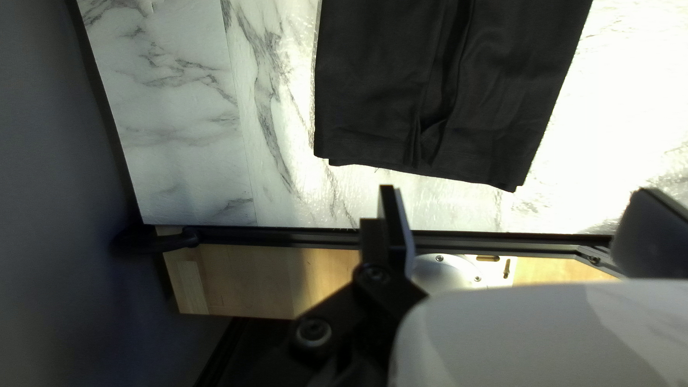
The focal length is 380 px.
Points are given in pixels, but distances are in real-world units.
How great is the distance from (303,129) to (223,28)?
0.130 meters

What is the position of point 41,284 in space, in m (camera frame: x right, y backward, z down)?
(-0.321, -0.413, 0.085)

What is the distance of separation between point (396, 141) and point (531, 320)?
1.171ft

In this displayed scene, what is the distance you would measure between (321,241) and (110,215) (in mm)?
274

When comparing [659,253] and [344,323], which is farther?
[659,253]

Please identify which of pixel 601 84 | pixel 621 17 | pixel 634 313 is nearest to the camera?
pixel 634 313

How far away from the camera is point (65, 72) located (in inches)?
16.93

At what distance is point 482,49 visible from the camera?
369 millimetres

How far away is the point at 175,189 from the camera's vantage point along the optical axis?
494 millimetres

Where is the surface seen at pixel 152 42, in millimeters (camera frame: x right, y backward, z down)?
(-206, -418, -172)

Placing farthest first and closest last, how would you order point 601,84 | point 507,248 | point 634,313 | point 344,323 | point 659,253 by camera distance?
point 507,248
point 601,84
point 659,253
point 344,323
point 634,313

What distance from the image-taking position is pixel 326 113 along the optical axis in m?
0.412

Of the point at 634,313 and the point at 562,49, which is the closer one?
the point at 634,313

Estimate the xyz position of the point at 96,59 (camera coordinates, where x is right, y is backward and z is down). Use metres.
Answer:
(-0.275, -0.432, -0.160)

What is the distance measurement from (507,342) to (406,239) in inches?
1.90

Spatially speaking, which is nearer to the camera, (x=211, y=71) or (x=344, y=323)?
(x=344, y=323)

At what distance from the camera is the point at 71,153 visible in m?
0.443

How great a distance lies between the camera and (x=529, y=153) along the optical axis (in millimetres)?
404

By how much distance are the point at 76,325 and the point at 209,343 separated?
1.139ft

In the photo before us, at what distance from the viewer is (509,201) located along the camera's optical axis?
1.464 feet

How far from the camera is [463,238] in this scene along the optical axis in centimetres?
47.4

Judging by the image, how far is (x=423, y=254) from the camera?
0.491 m

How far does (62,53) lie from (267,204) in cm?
27.3
